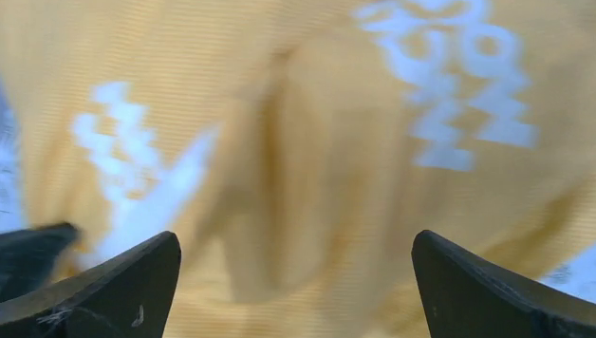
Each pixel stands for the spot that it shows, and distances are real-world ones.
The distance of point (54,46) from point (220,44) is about 4.6 inches.
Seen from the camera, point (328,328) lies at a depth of 8.1 inches.
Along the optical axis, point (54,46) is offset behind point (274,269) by 1.4 inches.
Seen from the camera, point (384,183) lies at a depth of 7.5 inches.
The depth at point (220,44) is 7.7 inches.
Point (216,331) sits 8.5 inches from the camera.
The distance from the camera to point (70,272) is 11.0 inches.
